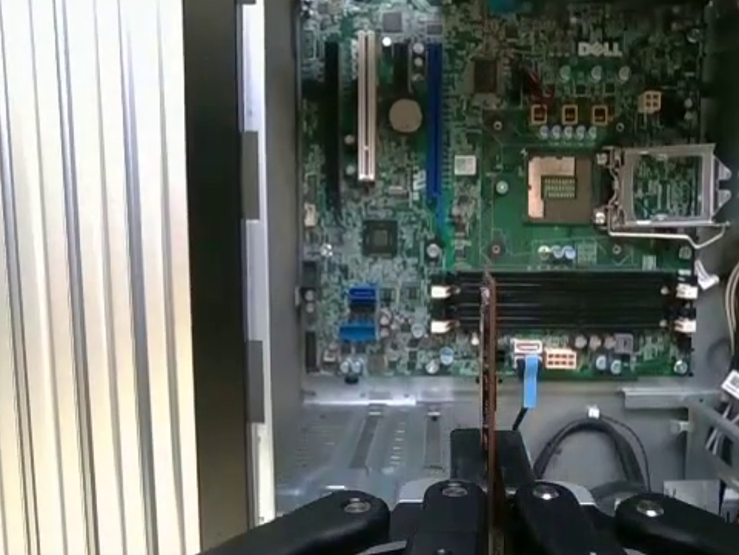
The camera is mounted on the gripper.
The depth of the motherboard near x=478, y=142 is 37 centimeters.
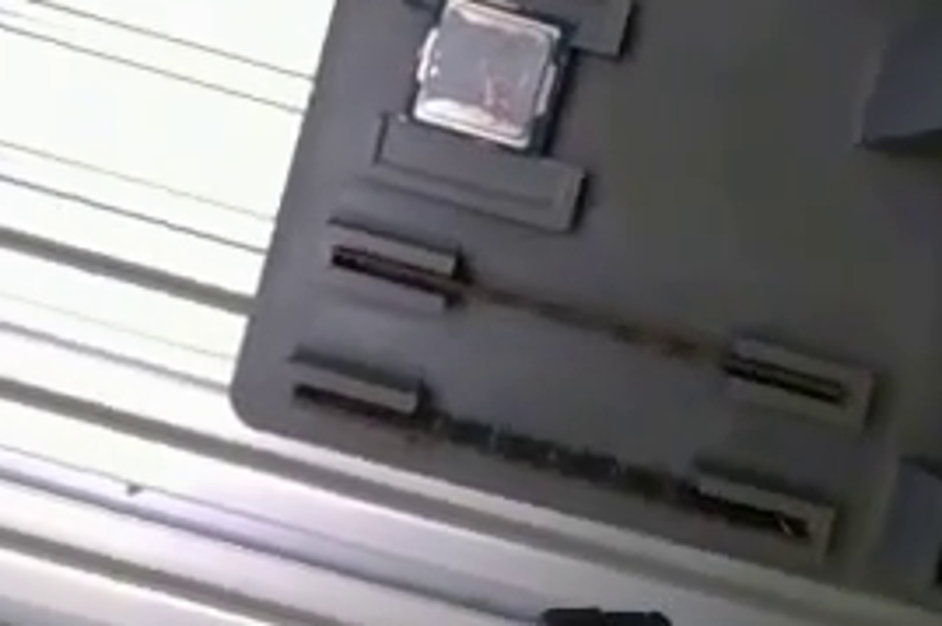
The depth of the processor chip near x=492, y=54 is 35 centimeters.
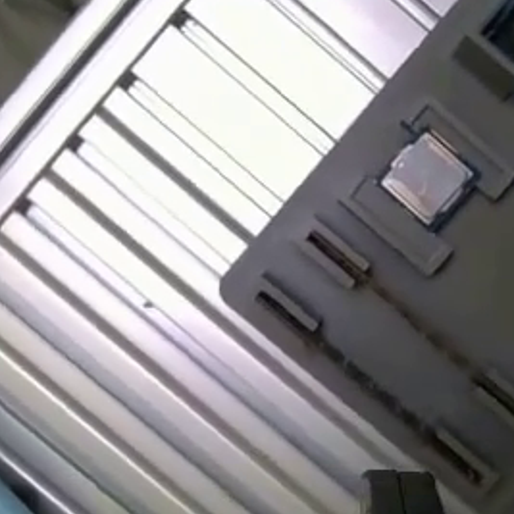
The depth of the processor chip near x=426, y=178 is 35 centimeters.
